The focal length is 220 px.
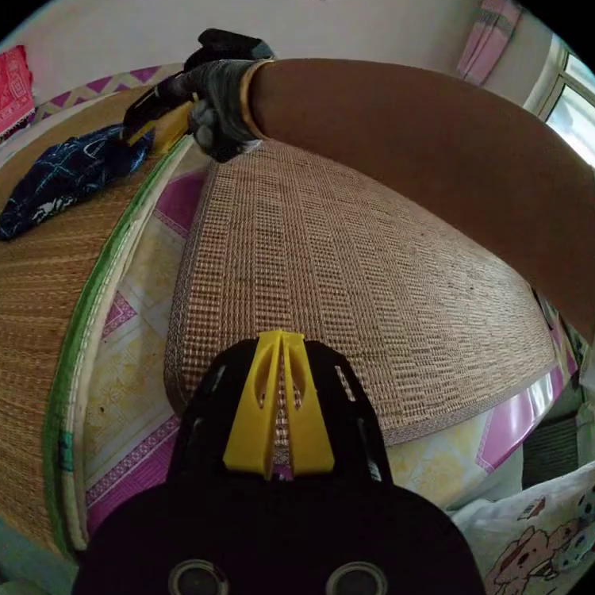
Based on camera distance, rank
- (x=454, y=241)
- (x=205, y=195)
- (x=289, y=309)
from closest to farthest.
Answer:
(x=289, y=309)
(x=205, y=195)
(x=454, y=241)

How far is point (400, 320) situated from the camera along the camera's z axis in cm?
33.0

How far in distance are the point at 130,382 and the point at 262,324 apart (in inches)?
6.51

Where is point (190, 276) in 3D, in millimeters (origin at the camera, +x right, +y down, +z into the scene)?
(-135, -30, 263)

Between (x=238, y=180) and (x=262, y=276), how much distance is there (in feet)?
0.829

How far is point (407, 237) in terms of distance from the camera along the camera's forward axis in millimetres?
480

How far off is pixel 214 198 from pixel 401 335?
1.256ft

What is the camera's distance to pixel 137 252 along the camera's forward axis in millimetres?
283

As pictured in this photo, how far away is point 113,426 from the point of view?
0.154 metres

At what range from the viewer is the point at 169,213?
1.118 feet

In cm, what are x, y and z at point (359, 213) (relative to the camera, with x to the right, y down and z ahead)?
(13.7, -18.8, 47.2)

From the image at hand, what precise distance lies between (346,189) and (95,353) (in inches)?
23.13

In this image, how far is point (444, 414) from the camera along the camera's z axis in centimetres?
25.9

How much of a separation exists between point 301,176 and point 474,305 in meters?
0.500

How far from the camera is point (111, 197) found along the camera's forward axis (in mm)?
290

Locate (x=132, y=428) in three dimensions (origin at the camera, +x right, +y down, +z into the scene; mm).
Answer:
(-169, 127, 160)

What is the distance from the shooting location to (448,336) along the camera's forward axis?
34.7cm

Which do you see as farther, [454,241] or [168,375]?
[454,241]

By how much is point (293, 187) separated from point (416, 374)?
16.58 inches

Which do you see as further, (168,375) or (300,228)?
(300,228)

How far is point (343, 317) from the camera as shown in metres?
0.299

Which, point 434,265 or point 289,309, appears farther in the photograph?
point 434,265

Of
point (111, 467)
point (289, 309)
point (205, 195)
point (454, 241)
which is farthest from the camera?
point (454, 241)
